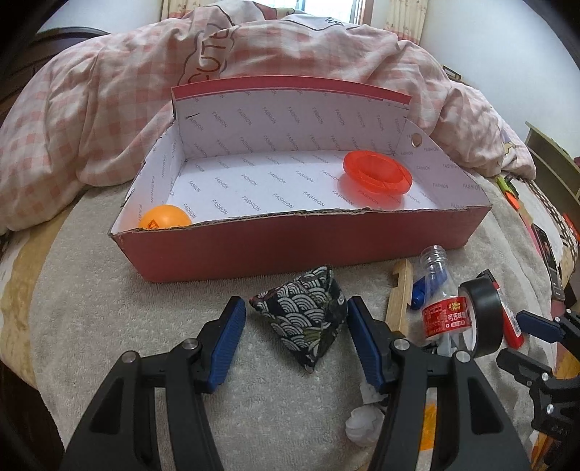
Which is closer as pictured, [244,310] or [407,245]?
[244,310]

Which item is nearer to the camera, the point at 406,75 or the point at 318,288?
the point at 318,288

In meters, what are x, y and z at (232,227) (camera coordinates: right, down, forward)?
(-0.029, -0.007, 0.102)

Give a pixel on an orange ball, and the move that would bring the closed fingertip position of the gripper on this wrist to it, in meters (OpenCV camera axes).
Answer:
(165, 217), offset (-0.076, -0.050, -0.016)

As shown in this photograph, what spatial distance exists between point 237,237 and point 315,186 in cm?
11.6

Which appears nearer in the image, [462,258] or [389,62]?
[462,258]

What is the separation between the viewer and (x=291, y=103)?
20.1 centimetres

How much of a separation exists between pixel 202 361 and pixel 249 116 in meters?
0.22

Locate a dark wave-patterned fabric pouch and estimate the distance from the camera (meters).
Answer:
[300,315], 0.094 meters

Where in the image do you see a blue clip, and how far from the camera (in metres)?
(420,294), 0.127 metres

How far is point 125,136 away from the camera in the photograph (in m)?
0.17

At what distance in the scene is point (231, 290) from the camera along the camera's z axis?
0.13 metres

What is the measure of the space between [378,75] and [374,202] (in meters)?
0.18

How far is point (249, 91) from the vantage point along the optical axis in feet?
0.60

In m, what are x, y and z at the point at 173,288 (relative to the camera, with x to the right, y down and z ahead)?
(-0.078, 0.030, 0.125)

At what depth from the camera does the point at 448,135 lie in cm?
24.9

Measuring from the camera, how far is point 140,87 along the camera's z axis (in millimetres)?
153

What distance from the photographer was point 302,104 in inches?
8.02

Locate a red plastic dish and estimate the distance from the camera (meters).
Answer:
(377, 170), 0.209 meters

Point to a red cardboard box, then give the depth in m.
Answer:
(300,249), 0.123 m

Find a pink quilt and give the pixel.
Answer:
(108,108)

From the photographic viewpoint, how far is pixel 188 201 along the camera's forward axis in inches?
7.00

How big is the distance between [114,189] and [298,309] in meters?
0.25
